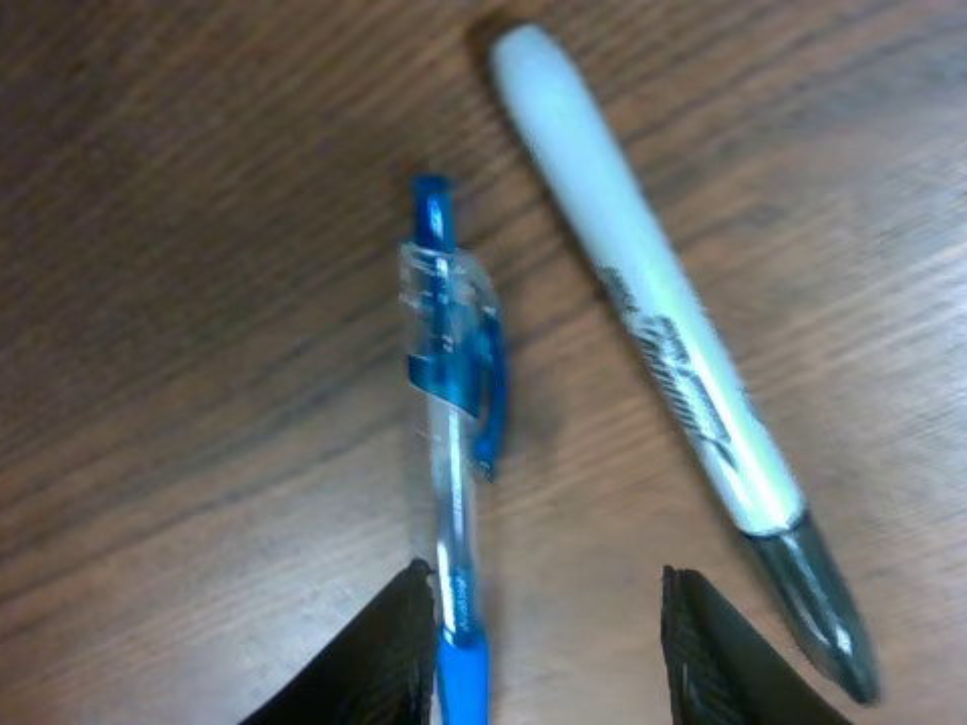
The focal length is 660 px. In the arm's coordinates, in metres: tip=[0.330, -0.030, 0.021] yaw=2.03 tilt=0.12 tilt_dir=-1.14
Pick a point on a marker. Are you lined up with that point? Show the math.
Marker: at (550, 103)
Where the gripper would land: (572, 472)
Gap right in the image ≈ -0.003 m
Gap up in the image ≈ 0.066 m
Image right, in the arm's axes = (cos(yaw), sin(yaw)) = (cos(2.03), sin(2.03)) = (-0.443, 0.896)
Image up, in the arm's axes = (-sin(yaw), cos(yaw)) = (-0.896, -0.443)
Move = gap right × image right + gap up × image up = -0.003 × (-0.443, 0.896) + 0.066 × (-0.896, -0.443) = (-0.058, -0.032) m
Goal = tip + move = (0.330, -0.030) + (-0.058, -0.032) = (0.272, -0.062) m
Distance to move = √((-0.058)² + (-0.032)²) = 0.066 m
Lined up (within 0.02 m)? 0.066 ≥ 0.02, so no
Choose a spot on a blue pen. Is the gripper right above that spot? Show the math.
Blue pen: at (448, 295)
Where the gripper would land: (572, 472)
Gap right in the image ≈ -0.019 m
Gap up in the image ≈ 0.037 m
Image right, in the arm's axes = (cos(yaw), sin(yaw)) = (cos(2.03), sin(2.03)) = (-0.443, 0.896)
Image up, in the arm's axes = (-sin(yaw), cos(yaw)) = (-0.896, -0.443)
Move = gap right × image right + gap up × image up = -0.019 × (-0.443, 0.896) + 0.037 × (-0.896, -0.443) = (-0.025, -0.033) m
Goal = tip + move = (0.330, -0.030) + (-0.025, -0.033) = (0.305, -0.063) m
Distance to move = √((-0.025)² + (-0.033)²) = 0.041 m
Lined up (within 0.02 m)? 0.041 ≥ 0.02, so no
